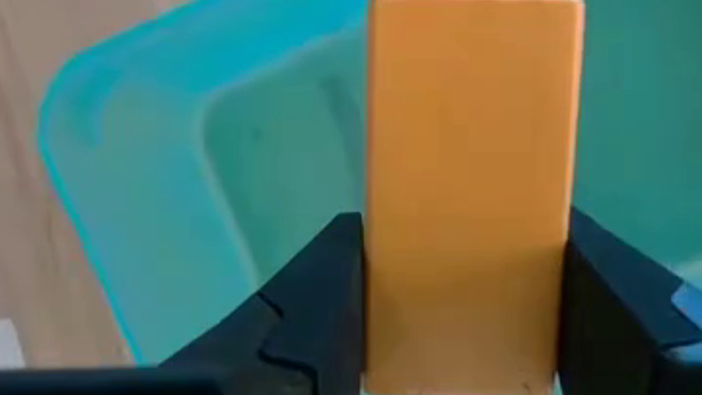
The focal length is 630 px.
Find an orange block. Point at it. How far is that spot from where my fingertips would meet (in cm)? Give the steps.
Where the fingertips would meet: pixel (449, 237), depth ~ 10.9 cm
Orange block: pixel (473, 178), depth ~ 8.8 cm
Ahead = object depth - fingertip depth = 8.8 - 10.9 = -2.1 cm
Right of the fingertips ~ 0.1 cm
Down from the fingertips ~ -1.2 cm
Total distance = sqrt(ahead**2 + right**2 + down**2) = sqrt((-2.1)**2 + 0.1**2 + (-1.2)**2) = 2.4 cm
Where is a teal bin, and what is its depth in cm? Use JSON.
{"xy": [142, 90], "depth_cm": 19.8}
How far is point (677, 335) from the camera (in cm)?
6.3
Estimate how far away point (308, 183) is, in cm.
19.9
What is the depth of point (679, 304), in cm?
7.0
